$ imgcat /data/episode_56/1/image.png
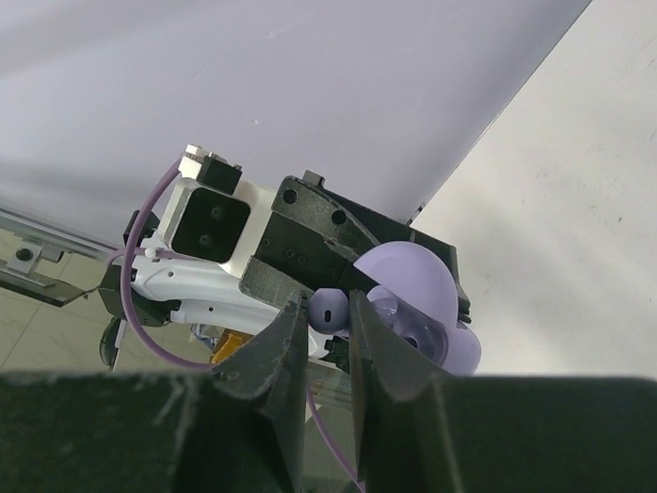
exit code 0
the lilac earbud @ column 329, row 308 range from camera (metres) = 0.140
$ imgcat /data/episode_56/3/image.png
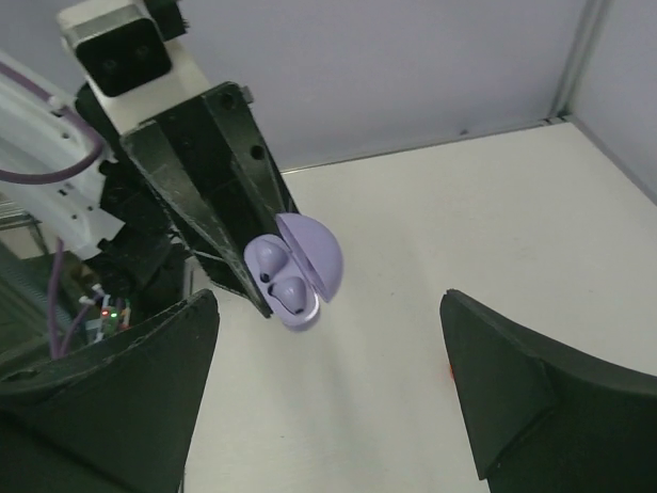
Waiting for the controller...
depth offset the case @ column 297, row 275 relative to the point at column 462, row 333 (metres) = 0.061
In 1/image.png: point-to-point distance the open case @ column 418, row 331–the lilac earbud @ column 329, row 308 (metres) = 0.030
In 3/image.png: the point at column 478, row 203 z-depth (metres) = 0.648
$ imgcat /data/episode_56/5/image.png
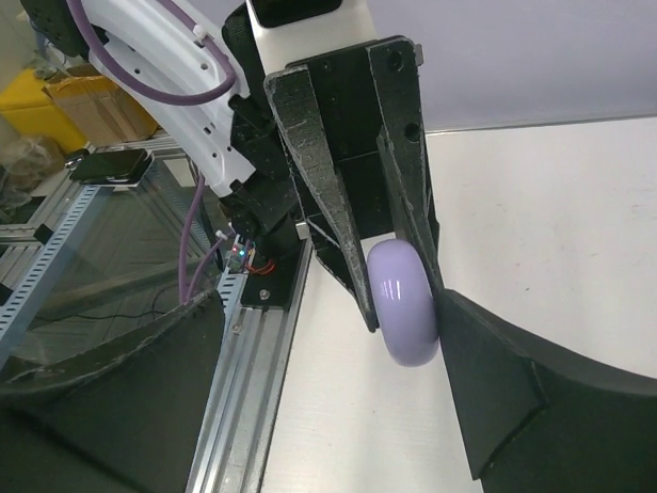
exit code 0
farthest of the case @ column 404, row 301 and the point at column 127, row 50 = point at column 127, row 50
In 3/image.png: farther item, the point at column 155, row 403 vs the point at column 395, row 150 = point at column 395, row 150
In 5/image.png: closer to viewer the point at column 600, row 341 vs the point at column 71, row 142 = point at column 600, row 341
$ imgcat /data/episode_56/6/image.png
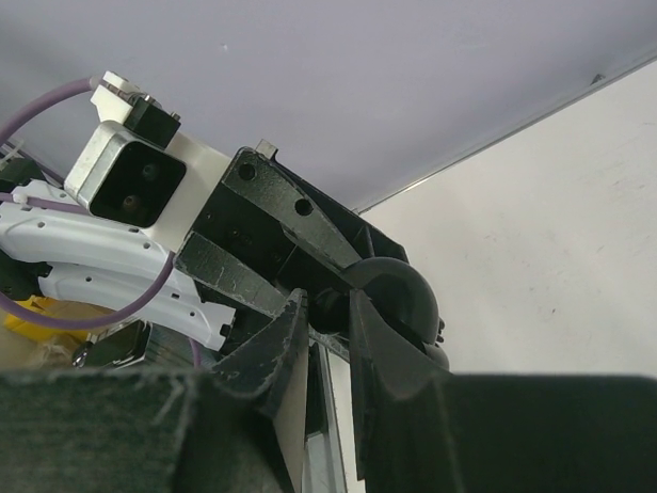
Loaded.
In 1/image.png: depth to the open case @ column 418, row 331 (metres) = 0.136
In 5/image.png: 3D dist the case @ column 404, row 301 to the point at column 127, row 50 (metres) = 0.382
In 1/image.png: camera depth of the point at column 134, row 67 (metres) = 0.611
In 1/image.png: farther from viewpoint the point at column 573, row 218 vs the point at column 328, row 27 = point at column 328, row 27
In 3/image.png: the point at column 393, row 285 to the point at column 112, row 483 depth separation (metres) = 0.485
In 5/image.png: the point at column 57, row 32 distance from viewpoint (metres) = 0.386
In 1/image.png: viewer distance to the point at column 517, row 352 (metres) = 0.449
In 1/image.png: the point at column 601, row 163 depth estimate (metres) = 0.444
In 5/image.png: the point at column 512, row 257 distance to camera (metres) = 0.502
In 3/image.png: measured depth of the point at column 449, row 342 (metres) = 0.140
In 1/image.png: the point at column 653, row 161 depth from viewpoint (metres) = 0.395
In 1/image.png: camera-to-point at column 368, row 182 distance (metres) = 0.780
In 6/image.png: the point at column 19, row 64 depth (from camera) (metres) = 0.553
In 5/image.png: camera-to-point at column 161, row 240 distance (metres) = 0.871
